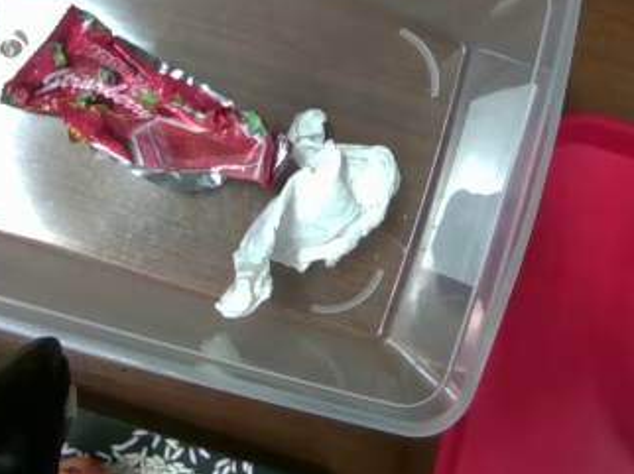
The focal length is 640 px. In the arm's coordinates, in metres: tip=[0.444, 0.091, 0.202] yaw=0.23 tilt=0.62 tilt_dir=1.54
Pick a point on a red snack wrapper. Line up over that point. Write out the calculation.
Red snack wrapper: at (132, 105)
Spot straight below the gripper: (301, 276)
Error right in the image ~ -0.076 m
Error up in the image ~ 0.075 m
Image right, in the arm's axes = (cos(yaw), sin(yaw)) = (cos(0.23), sin(0.23)) = (0.974, 0.228)
Image up, in the arm's axes = (-sin(yaw), cos(yaw)) = (-0.228, 0.974)
Move = error right * image right + error up * image up = -0.076 * (0.974, 0.228) + 0.075 * (-0.228, 0.974) = (-0.091, 0.056) m
New position = tip + move = (0.444, 0.091) + (-0.091, 0.056) = (0.353, 0.147) m
Length of the move = sqrt((-0.091)**2 + 0.056**2) = 0.107 m
Lined up before the move (within 0.02 m)? 0.107 >= 0.02, so no
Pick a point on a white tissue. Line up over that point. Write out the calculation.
White tissue: at (329, 209)
Spot straight below the gripper: (301, 276)
Error right in the image ~ 0.009 m
Error up in the image ~ 0.031 m
Image right, in the arm's axes = (cos(yaw), sin(yaw)) = (cos(0.23), sin(0.23)) = (0.974, 0.228)
Image up, in the arm's axes = (-sin(yaw), cos(yaw)) = (-0.228, 0.974)
Move = error right * image right + error up * image up = 0.009 * (0.974, 0.228) + 0.031 * (-0.228, 0.974) = (0.002, 0.032) m
New position = tip + move = (0.444, 0.091) + (0.002, 0.032) = (0.446, 0.123) m
Length of the move = sqrt(0.002**2 + 0.032**2) = 0.032 m
Lined up before the move (within 0.02 m)? 0.032 >= 0.02, so no
